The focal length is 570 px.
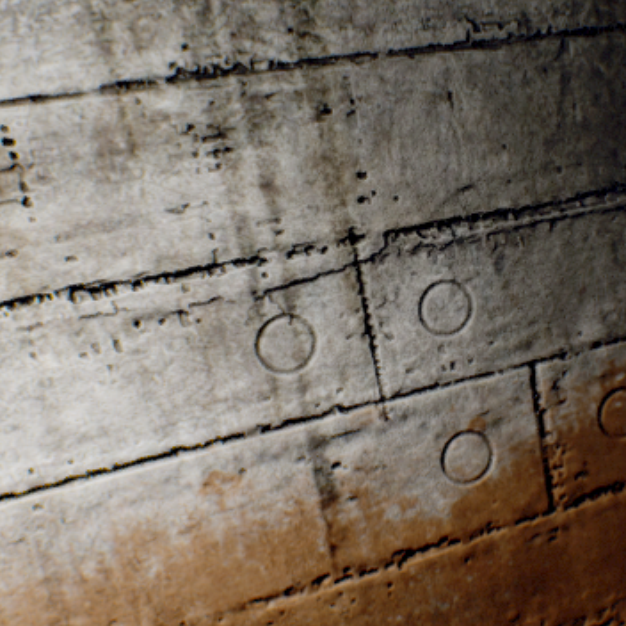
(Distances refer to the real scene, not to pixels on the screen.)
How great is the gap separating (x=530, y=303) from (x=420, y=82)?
1.69ft

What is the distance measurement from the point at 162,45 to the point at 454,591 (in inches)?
48.5

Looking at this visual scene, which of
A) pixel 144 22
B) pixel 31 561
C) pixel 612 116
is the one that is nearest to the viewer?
pixel 144 22

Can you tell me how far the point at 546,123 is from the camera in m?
1.09

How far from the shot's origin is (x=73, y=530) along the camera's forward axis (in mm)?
1187

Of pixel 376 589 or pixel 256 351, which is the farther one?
pixel 376 589

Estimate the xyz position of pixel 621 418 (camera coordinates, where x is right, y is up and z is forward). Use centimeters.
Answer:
(70, -24, 122)

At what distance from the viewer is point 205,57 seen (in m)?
1.02

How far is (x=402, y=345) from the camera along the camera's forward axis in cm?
116

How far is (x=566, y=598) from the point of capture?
129 cm

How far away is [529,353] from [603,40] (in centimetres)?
68

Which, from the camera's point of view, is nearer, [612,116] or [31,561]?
[612,116]

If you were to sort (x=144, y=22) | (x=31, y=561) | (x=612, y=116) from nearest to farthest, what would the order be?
(x=144, y=22) → (x=612, y=116) → (x=31, y=561)

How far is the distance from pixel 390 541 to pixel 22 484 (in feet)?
2.28

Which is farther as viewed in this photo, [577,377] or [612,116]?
[577,377]

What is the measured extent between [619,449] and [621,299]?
13.5 inches

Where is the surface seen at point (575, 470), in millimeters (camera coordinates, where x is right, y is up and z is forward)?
(589, -350, 1238)

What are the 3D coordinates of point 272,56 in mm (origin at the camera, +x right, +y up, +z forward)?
(-70, 473, 1021)

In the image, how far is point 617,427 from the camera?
4.03 feet

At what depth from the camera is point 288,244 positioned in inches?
43.7

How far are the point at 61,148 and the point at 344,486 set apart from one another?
2.69 ft

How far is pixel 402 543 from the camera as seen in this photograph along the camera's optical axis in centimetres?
124

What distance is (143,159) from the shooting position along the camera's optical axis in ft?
3.47
